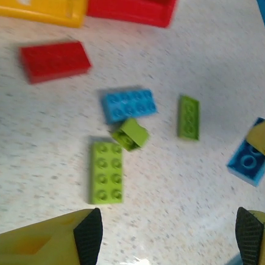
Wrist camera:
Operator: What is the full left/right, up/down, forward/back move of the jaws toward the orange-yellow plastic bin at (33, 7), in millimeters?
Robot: Go 130 millimetres left, 79 millimetres up and 182 millimetres forward.
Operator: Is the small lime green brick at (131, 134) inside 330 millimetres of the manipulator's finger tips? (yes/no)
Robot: yes
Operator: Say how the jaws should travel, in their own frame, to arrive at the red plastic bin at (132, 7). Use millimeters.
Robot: Estimate: 47 millimetres left, 81 millimetres up and 259 millimetres forward.
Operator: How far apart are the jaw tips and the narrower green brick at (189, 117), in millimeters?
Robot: It's 263 millimetres.
